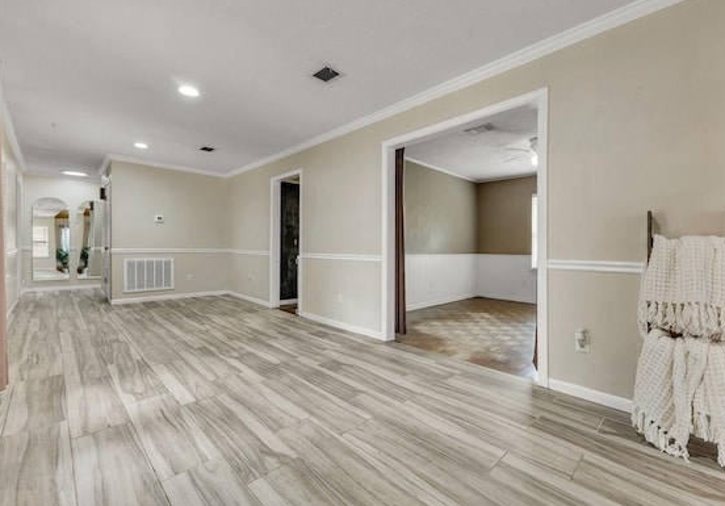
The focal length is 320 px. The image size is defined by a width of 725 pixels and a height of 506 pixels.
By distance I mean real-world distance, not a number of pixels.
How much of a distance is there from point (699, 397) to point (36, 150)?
324 inches

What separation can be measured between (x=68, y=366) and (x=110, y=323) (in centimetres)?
168

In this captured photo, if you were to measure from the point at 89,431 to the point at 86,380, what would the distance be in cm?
93

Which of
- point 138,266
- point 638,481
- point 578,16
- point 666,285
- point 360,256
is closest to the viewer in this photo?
point 638,481

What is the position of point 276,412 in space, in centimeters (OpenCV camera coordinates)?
(-52, 99, 204)

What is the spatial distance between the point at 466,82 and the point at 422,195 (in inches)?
115

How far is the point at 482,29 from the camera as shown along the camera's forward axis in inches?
82.7

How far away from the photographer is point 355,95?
314 cm

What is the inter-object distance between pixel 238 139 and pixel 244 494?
4.40 metres

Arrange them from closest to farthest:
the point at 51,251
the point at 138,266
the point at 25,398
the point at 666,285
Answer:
the point at 666,285
the point at 25,398
the point at 138,266
the point at 51,251

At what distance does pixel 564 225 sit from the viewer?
2.18 m

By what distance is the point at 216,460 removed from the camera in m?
1.60

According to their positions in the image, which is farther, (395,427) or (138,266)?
(138,266)

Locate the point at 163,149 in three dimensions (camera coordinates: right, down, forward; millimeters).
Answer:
(-3113, -1654, 5256)

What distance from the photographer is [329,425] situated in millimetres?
1872

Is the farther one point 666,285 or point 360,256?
point 360,256

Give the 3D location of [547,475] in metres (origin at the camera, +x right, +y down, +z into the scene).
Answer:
(0.85, 1.01, 1.40)

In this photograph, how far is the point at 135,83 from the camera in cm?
306

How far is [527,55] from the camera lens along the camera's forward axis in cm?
230

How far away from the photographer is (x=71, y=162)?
622cm

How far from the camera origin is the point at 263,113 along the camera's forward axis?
12.0 feet

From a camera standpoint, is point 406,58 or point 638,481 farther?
point 406,58

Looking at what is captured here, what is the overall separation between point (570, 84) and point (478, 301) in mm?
4589
